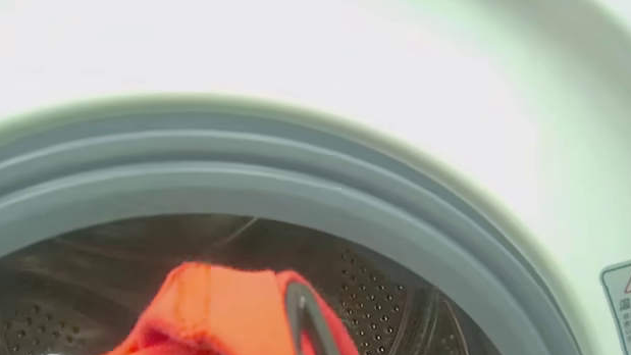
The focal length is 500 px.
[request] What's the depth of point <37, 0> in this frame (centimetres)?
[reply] Its depth is about 14.1cm.
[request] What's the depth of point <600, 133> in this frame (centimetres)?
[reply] Its depth is about 16.9cm.
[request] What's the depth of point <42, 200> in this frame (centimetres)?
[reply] Its depth is about 13.8cm.
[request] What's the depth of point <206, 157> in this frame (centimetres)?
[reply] Its depth is about 14.7cm.
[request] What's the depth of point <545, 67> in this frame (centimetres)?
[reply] Its depth is about 16.4cm.
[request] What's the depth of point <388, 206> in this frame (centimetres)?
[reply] Its depth is about 15.7cm.
